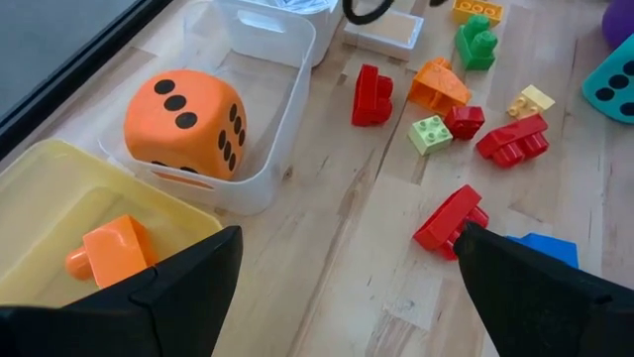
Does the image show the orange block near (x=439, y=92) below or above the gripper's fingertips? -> Above
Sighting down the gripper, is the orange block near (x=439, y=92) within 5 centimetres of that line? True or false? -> False
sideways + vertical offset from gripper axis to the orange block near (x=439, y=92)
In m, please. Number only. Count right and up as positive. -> (0.119, 0.027)
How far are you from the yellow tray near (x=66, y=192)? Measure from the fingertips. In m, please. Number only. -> 0.322
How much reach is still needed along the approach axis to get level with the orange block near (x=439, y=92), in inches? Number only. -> 10.4
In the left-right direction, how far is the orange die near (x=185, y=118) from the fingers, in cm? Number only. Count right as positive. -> -11.7
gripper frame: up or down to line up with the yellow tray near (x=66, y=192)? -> down
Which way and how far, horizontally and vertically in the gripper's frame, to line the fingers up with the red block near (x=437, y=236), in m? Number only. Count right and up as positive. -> (0.089, -0.081)
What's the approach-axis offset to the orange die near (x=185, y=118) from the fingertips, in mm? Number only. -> 159
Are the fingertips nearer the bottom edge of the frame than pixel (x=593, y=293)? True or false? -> False
